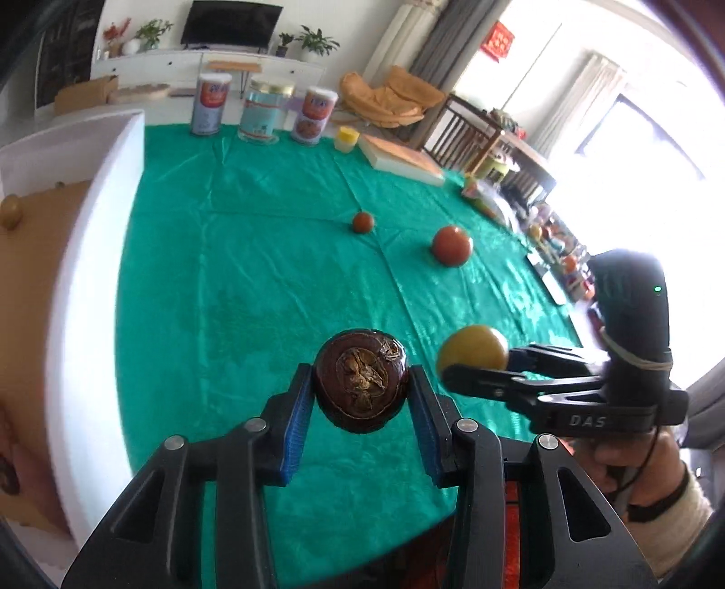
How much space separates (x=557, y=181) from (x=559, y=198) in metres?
0.236

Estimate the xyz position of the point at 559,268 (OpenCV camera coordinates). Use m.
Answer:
(0.712, -0.111, 0.804)

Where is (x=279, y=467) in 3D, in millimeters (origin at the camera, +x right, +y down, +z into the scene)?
(-22, 46, 65)

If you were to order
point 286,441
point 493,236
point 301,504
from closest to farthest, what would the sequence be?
point 286,441 < point 301,504 < point 493,236

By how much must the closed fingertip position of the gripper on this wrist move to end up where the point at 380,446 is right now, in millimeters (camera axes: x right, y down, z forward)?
(20, 98, 98)

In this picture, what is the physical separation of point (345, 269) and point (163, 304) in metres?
0.211

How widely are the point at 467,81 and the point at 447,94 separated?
0.986ft

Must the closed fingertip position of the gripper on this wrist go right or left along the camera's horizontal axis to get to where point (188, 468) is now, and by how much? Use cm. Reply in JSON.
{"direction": "left", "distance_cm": 4.8}

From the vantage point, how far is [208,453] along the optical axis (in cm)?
6.7

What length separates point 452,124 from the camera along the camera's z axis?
6.559 ft

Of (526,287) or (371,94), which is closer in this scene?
(526,287)

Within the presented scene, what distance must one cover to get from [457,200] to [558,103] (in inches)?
130.46

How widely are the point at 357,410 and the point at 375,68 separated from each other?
3.016 meters

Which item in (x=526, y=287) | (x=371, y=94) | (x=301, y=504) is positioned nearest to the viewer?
(x=301, y=504)

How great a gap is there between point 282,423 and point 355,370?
0.036 m

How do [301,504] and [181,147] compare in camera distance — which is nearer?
[301,504]

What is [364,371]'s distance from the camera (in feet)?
0.347

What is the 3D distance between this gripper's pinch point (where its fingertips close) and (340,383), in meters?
0.027

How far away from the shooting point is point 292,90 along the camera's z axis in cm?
38.9

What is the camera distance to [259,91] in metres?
0.362

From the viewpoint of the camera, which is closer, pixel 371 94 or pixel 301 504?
pixel 301 504

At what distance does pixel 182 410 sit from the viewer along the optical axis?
17.7 cm

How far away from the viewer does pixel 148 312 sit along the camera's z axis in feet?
0.670

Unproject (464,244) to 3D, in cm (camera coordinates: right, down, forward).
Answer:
(16.3, -8.6, 40.6)

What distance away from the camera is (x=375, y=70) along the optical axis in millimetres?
2047

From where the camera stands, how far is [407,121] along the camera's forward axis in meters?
1.674

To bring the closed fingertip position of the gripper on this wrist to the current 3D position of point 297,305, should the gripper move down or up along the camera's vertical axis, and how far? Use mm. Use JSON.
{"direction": "up", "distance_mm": 29}
